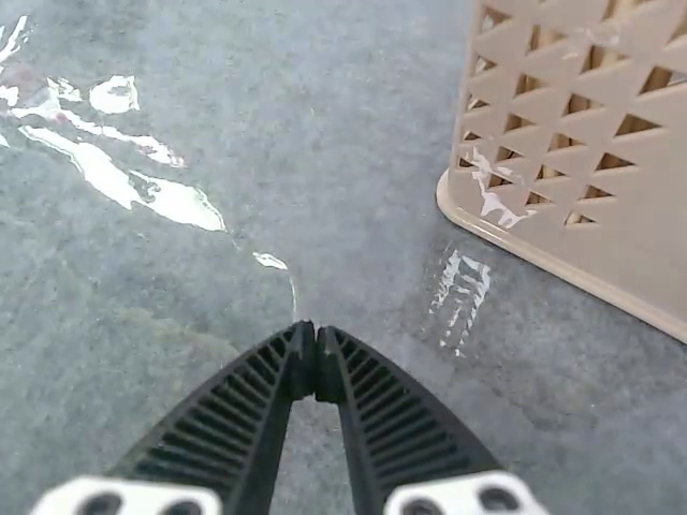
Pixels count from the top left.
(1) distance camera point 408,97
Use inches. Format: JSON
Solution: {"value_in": 10.3}
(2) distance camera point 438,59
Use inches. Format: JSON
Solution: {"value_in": 10.8}
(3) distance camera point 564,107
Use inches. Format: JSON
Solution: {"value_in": 5.6}
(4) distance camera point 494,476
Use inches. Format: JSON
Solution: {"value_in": 3.0}
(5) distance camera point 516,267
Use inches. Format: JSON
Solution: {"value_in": 8.1}
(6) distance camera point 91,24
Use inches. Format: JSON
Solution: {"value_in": 12.2}
